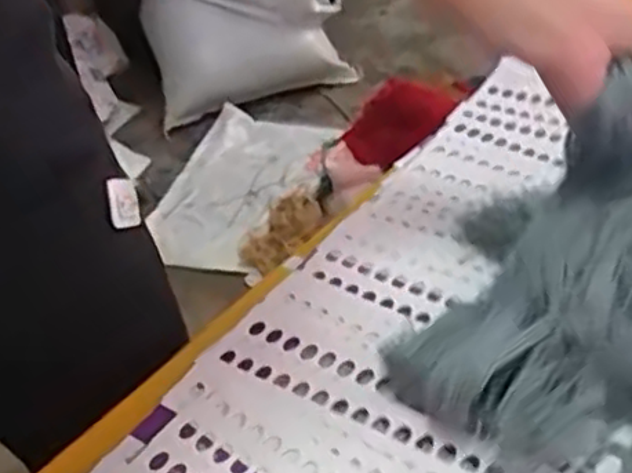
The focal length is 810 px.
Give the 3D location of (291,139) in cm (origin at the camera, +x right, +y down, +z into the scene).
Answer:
(-4.9, -21.5, 193.7)

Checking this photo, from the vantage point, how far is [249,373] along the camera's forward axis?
46.6 cm

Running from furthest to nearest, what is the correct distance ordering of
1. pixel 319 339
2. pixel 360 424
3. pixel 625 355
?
pixel 319 339 > pixel 360 424 > pixel 625 355

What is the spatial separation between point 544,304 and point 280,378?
0.503 feet

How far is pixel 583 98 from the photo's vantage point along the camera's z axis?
16.82 inches

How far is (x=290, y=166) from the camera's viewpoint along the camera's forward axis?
6.004 feet

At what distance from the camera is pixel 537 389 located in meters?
0.40

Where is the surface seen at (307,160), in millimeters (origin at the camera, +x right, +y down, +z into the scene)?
(-14, -161, 1846)

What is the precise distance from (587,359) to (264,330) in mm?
199

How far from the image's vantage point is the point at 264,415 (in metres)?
0.44

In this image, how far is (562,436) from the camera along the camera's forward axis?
395 millimetres

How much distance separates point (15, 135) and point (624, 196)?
0.33 metres

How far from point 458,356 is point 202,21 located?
1.80 metres

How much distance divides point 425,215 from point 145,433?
25.0cm

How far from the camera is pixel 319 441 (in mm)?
418

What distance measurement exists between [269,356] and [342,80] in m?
1.73

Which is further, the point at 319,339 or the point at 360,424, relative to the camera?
the point at 319,339

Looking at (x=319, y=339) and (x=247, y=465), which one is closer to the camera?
(x=247, y=465)

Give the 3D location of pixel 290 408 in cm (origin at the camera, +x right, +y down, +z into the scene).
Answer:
(-1.4, 9.5, 44.0)

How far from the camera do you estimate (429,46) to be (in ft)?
7.63

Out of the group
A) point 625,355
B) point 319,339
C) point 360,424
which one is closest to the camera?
point 625,355

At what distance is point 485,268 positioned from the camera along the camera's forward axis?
1.710 ft

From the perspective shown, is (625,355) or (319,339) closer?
(625,355)
